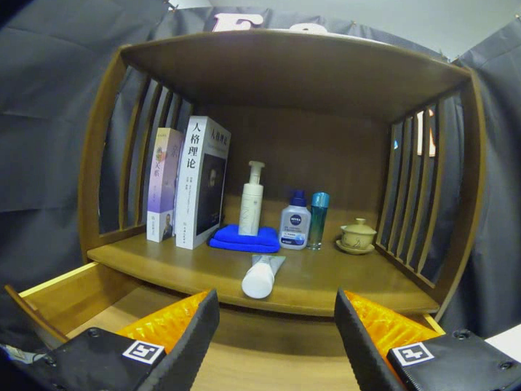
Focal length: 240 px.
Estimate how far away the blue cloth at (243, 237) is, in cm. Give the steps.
Actual span ≈ 12.6 cm
Edges: (212, 236), (278, 240)
Span in the image = √((278 − 212)² + (240 − 236)²) = 66 px
Distance = focal length × actual span ÷ span in the image = 240 × 12.6 ÷ 66 = 45.8 cm
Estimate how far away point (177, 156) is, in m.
0.425
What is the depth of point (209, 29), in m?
0.897
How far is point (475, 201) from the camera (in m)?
0.215
